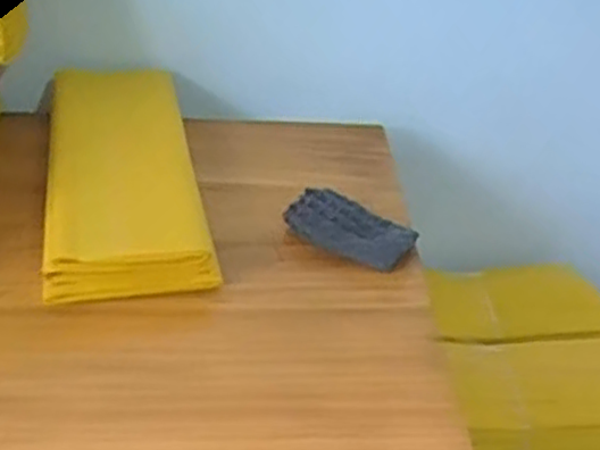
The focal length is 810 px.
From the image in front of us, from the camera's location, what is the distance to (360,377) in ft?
1.85

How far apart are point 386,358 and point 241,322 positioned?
0.11 m

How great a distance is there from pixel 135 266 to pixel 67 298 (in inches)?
2.20

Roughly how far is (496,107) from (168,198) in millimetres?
698

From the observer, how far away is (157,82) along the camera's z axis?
81.5 centimetres

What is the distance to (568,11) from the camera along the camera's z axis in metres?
1.02

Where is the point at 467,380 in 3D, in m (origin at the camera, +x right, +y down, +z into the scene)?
(0.170, 0.157, 0.820)

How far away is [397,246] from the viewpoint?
0.65 m

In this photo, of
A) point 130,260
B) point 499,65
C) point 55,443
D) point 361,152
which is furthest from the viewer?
point 499,65

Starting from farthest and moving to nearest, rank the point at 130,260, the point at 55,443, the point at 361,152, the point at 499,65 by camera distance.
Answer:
the point at 499,65, the point at 361,152, the point at 130,260, the point at 55,443

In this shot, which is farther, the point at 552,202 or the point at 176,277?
the point at 552,202

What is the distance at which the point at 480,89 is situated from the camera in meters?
1.23

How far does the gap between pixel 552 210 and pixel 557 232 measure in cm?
3.4

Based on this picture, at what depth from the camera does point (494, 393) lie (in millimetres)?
817

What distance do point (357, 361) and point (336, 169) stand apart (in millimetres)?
248

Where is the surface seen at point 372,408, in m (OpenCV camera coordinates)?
(0.048, 0.123, 0.541)

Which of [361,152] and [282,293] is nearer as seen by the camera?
[282,293]

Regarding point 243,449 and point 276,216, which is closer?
point 243,449

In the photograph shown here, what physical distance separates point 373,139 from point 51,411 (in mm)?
438

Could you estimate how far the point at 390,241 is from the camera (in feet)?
2.16

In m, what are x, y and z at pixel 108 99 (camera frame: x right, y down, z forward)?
(-0.184, -0.121, 0.780)

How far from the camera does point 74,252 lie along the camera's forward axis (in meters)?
0.58

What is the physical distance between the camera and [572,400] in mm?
811
